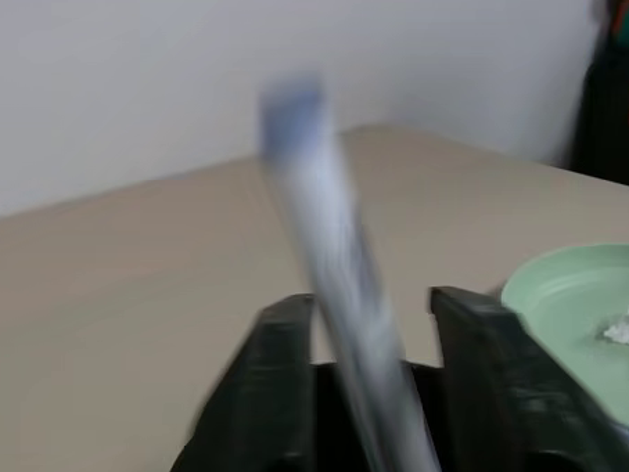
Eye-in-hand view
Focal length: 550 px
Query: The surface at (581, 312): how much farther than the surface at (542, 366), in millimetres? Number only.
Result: 262
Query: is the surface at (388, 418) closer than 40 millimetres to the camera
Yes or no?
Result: No
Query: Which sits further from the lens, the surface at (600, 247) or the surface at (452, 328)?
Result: surface at (600, 247)
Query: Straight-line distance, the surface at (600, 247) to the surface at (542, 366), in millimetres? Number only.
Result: 342
